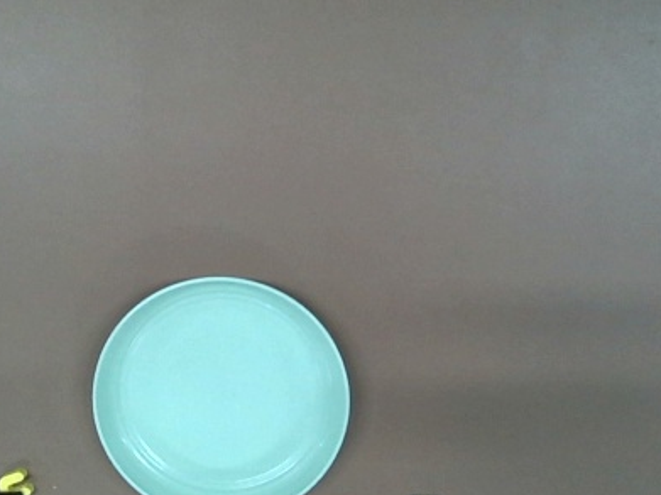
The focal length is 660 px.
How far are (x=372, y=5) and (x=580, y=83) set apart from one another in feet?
0.539

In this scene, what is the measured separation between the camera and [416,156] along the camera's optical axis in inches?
19.84

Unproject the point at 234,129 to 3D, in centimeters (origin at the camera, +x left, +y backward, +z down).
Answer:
(7.3, -49.0, -8.9)

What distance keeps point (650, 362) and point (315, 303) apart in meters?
0.270

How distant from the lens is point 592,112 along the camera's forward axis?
510mm

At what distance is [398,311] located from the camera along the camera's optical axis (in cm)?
51.9

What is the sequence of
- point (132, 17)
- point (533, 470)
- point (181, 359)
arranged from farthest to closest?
point (533, 470), point (181, 359), point (132, 17)

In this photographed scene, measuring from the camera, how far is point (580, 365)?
536 millimetres

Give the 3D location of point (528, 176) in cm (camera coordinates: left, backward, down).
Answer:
(-14.8, -51.2, -5.3)

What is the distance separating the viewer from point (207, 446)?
1.703 feet

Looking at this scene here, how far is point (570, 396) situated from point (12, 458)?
45.8cm

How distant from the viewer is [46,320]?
0.499 m

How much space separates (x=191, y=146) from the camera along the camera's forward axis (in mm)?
489

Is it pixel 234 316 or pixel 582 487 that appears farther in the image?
pixel 582 487

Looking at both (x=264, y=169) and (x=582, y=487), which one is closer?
(x=264, y=169)

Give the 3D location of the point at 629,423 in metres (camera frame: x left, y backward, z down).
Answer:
(-0.240, -0.545, 0.142)

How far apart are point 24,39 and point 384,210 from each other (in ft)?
0.977

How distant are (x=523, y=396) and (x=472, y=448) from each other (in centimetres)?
5.9

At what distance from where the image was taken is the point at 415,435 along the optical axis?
534mm

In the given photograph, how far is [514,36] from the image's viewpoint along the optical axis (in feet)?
1.633

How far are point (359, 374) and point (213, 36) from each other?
0.925ft

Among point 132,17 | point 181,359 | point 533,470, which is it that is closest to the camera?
point 132,17
